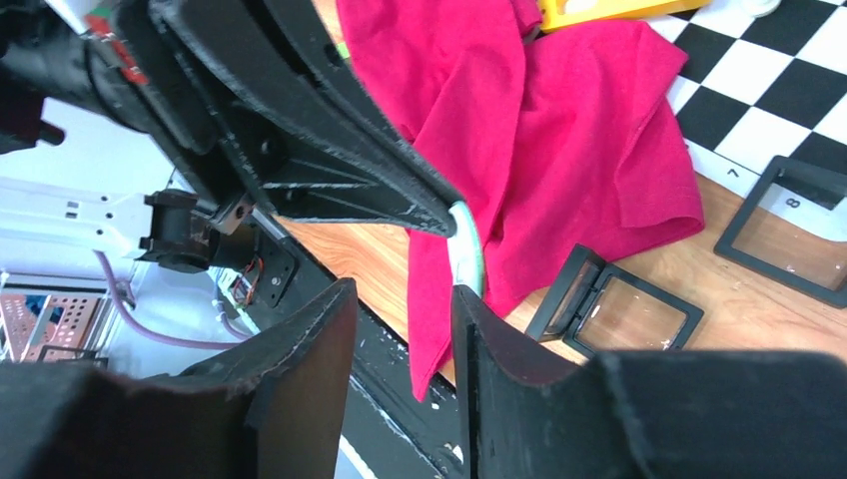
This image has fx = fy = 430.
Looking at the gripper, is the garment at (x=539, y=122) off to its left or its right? right
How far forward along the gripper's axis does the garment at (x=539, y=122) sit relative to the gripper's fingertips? approx. 8 inches
